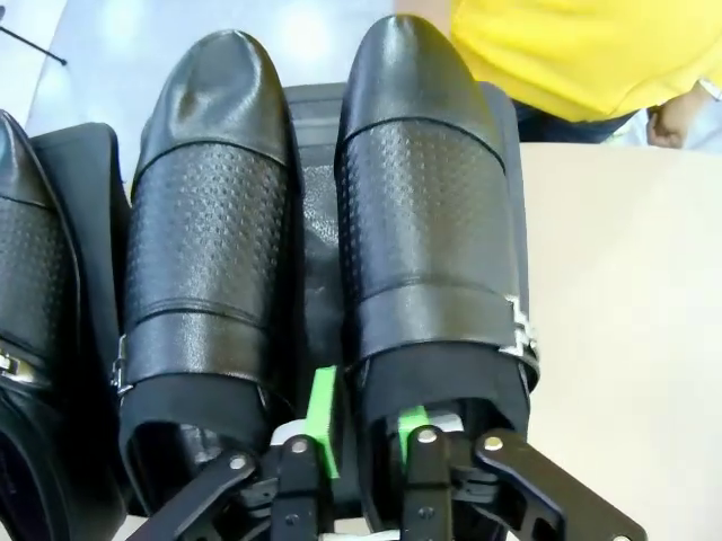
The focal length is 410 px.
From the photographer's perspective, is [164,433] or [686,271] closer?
[164,433]

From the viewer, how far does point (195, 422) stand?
0.357 feet

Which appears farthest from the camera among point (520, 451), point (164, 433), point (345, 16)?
point (345, 16)

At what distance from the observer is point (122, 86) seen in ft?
4.222

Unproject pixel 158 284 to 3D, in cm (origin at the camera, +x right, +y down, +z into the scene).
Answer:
(-7.4, 0.2, 13.6)

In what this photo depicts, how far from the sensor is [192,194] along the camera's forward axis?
5.80 inches

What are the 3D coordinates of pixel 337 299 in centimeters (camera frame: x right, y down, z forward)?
(-1.3, 1.1, 20.9)

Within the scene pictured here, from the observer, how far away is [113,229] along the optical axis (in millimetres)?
199

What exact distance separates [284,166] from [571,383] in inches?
11.15

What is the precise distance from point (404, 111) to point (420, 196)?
40 mm

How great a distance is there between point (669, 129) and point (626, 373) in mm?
378

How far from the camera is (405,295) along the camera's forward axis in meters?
0.128

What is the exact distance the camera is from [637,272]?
32.3cm

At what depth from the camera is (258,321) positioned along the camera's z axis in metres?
0.142

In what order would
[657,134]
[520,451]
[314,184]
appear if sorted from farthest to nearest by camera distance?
1. [657,134]
2. [314,184]
3. [520,451]

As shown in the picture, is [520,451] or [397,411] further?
[397,411]

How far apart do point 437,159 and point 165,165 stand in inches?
4.34

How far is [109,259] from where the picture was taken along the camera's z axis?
0.198 m

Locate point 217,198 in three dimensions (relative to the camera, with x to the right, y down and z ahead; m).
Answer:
(-0.056, -0.030, 0.149)

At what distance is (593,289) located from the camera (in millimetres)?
318

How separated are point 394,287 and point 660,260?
13.47 inches

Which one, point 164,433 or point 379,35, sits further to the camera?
point 379,35

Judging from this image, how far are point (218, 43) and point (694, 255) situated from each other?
1.507ft
